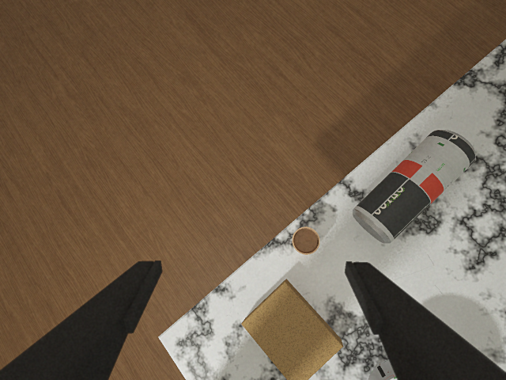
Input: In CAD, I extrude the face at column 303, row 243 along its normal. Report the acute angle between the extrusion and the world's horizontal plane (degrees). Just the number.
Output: 90
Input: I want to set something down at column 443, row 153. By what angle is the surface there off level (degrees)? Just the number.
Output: 11
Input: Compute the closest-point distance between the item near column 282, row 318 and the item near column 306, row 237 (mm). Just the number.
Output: 38
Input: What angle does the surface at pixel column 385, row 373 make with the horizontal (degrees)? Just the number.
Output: 87
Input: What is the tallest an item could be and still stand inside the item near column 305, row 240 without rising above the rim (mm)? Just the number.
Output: 25
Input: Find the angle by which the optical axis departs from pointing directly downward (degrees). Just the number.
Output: 13
